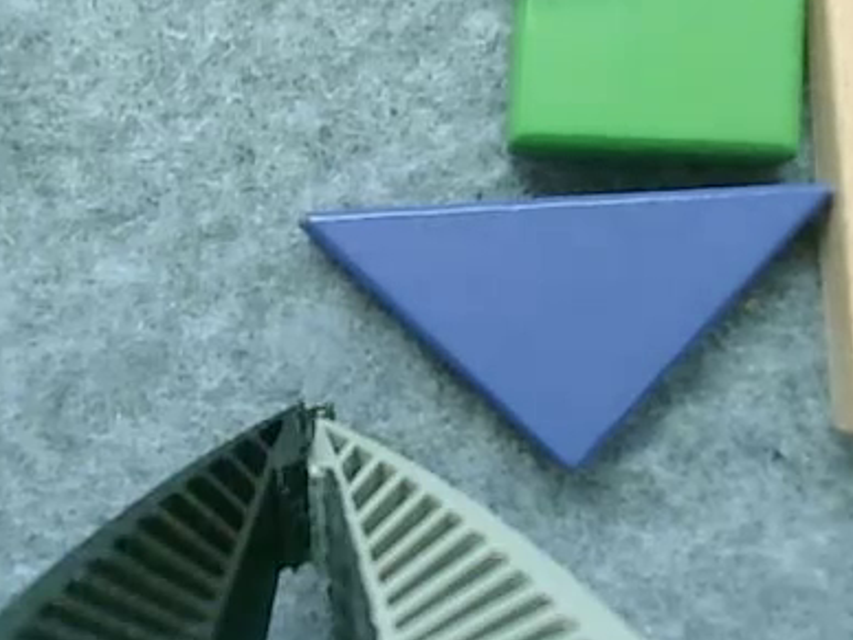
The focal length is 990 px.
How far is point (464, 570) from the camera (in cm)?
9.4
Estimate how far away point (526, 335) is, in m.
0.12
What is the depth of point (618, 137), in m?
0.12
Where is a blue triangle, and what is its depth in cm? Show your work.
Pixel: (559, 302)
Endpoints: (565, 199), (581, 463)
Span in the image = √((581 − 565)² + (463 − 199)²) = 264 px
True span ≈ 3.1 cm
Distance = focal length × true span ÷ span in the image = 990 × 3.1 ÷ 264 = 11.6 cm
